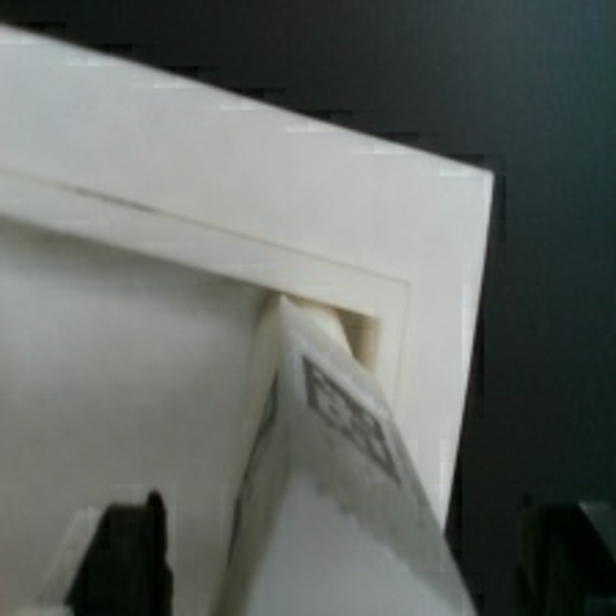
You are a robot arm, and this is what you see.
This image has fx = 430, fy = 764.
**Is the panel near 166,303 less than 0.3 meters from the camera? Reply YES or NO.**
YES

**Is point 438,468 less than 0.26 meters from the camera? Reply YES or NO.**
YES

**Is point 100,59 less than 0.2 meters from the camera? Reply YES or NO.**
YES

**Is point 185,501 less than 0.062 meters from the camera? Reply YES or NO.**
NO

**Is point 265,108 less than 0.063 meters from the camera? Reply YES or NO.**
NO

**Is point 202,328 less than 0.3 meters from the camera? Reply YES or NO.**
YES

